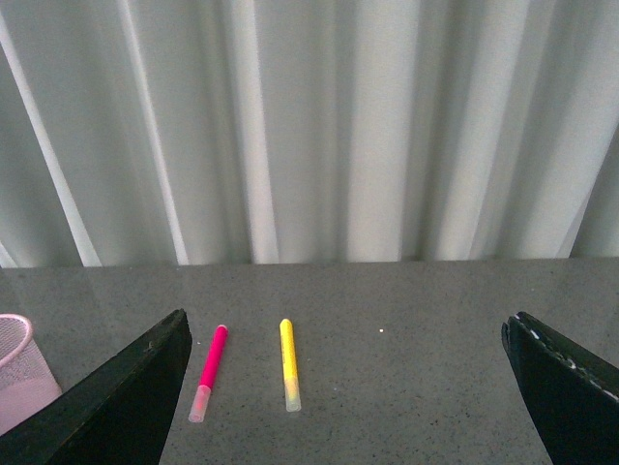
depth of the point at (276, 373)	18 inches
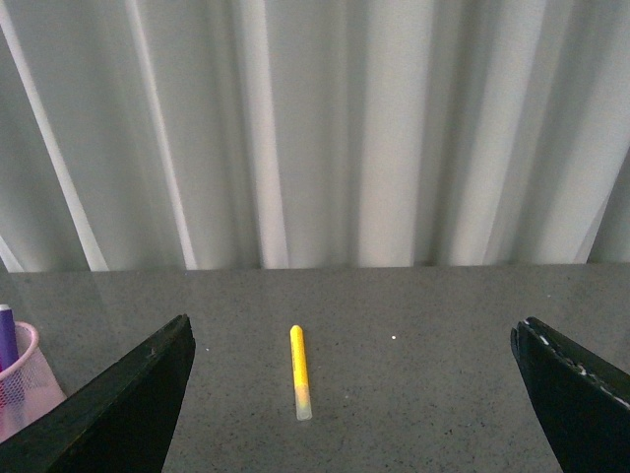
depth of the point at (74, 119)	21 inches
